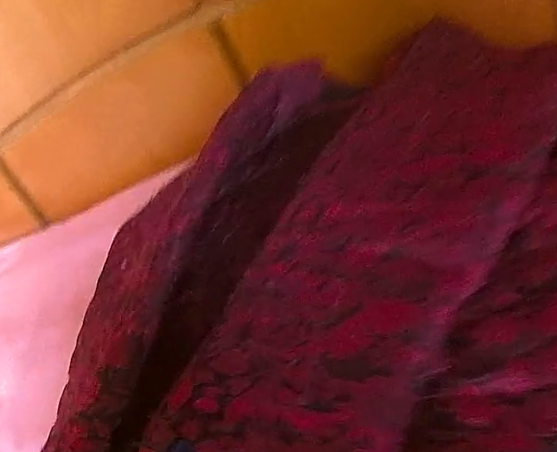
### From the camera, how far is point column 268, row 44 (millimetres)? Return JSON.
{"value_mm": 511}

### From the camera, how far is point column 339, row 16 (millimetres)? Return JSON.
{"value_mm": 485}

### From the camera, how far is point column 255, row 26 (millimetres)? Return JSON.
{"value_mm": 501}

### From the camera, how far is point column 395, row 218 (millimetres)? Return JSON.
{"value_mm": 226}

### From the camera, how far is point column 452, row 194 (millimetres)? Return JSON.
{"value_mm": 229}

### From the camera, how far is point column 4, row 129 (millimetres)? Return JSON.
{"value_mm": 590}

